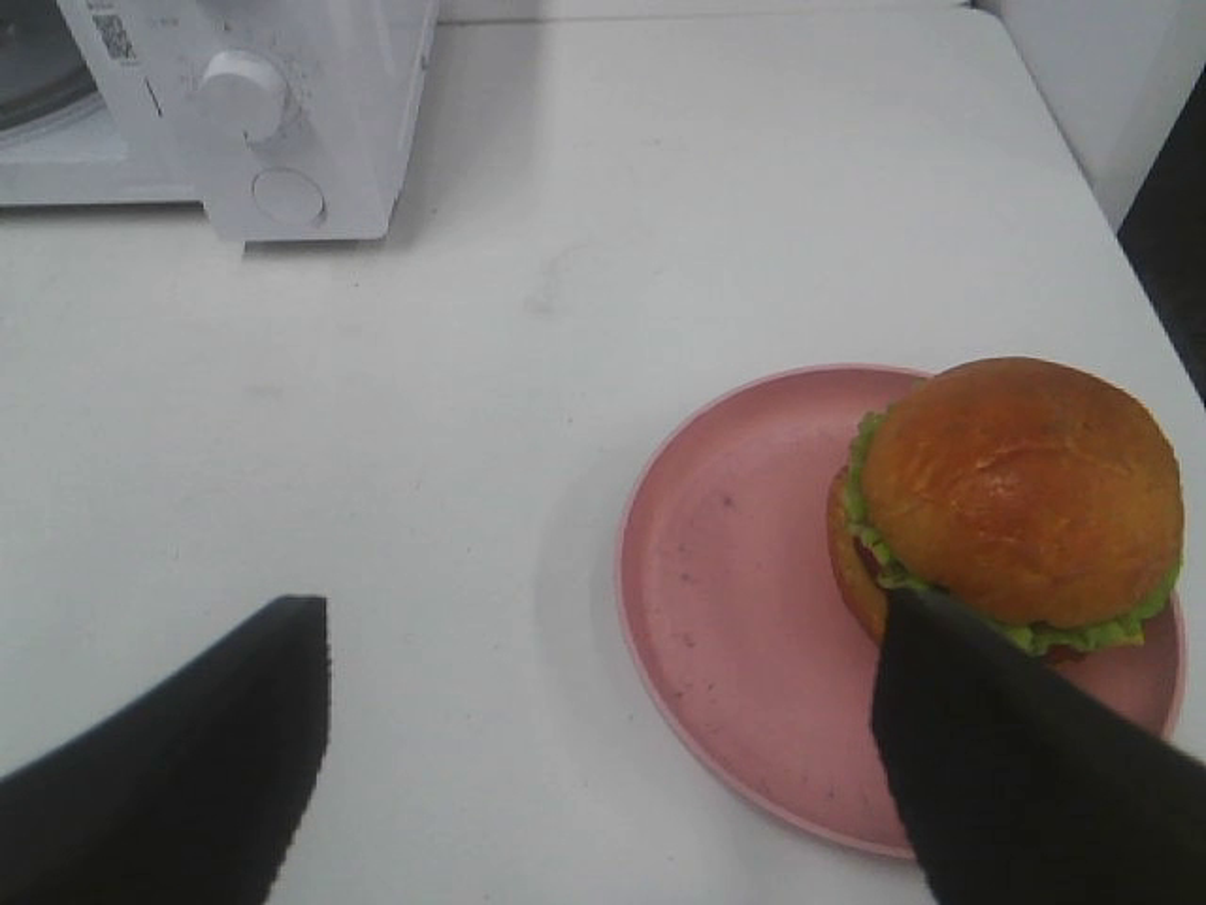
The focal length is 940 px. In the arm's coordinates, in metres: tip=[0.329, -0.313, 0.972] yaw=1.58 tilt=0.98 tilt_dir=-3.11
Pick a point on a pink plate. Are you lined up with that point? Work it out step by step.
Pink plate: at (756, 660)
Going straight down, the gripper lands: below the image
Error right in the image ≈ 0.056 m
Error up in the image ≈ 0.087 m
Image right, in the arm's axes = (cos(yaw), sin(yaw)) = (cos(1.58), sin(1.58)) = (-0.009, 1.000)
Image up, in the arm's axes = (-sin(yaw), cos(yaw)) = (-1.000, -0.009)
Move = error right * image right + error up * image up = 0.056 * (-0.009, 1.000) + 0.087 * (-1.000, -0.009) = (-0.088, 0.055) m
Target = tip + move = (0.329, -0.313) + (-0.088, 0.055) = (0.241, -0.258) m
Distance to move = sqrt((-0.088)^2 + 0.055^2) = 0.104 m
Lined up (within 0.02 m)? 0.104 >= 0.02, so no
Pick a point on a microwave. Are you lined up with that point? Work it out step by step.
Microwave: at (266, 112)
Going straight down, the gripper lands: below the image
Error right in the image ≈ -0.153 m
Error up in the image ≈ 0.321 m
Image right, in the arm's axes = (cos(yaw), sin(yaw)) = (cos(1.58), sin(1.58)) = (-0.009, 1.000)
Image up, in the arm's axes = (-sin(yaw), cos(yaw)) = (-1.000, -0.009)
Move = error right * image right + error up * image up = -0.153 * (-0.009, 1.000) + 0.321 * (-1.000, -0.009) = (-0.320, -0.156) m
Target = tip + move = (0.329, -0.313) + (-0.320, -0.156) = (0.009, -0.469) m
Distance to move = sqrt((-0.320)^2 + (-0.156)^2) = 0.356 m
Lined up (within 0.02 m)? 0.356 >= 0.02, so no
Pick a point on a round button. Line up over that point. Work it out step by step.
Round button: at (287, 197)
Going straight down, the gripper lands: below the image
Error right in the image ≈ -0.164 m
Error up in the image ≈ 0.333 m
Image right, in the arm's axes = (cos(yaw), sin(yaw)) = (cos(1.58), sin(1.58)) = (-0.009, 1.000)
Image up, in the arm's axes = (-sin(yaw), cos(yaw)) = (-1.000, -0.009)
Move = error right * image right + error up * image up = -0.164 * (-0.009, 1.000) + 0.333 * (-1.000, -0.009) = (-0.332, -0.167) m
Target = tip + move = (0.329, -0.313) + (-0.332, -0.167) = (-0.003, -0.480) m
Distance to move = sqrt((-0.332)^2 + (-0.167)^2) = 0.372 m
Lined up to begin with (within 0.02 m)? 0.372 >= 0.02, so no
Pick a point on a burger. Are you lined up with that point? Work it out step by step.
Burger: at (1014, 489)
Going straight down, the gripper lands: below the image
Error right in the image ≈ 0.125 m
Error up in the image ≈ 0.104 m
Image right, in the arm's axes = (cos(yaw), sin(yaw)) = (cos(1.58), sin(1.58)) = (-0.009, 1.000)
Image up, in the arm's axes = (-sin(yaw), cos(yaw)) = (-1.000, -0.009)
Move = error right * image right + error up * image up = 0.125 * (-0.009, 1.000) + 0.104 * (-1.000, -0.009) = (-0.105, 0.124) m
Target = tip + move = (0.329, -0.313) + (-0.105, 0.124) = (0.224, -0.189) m
Distance to move = sqrt((-0.105)^2 + 0.124^2) = 0.162 m
Lined up (within 0.02 m)? 0.162 >= 0.02, so no
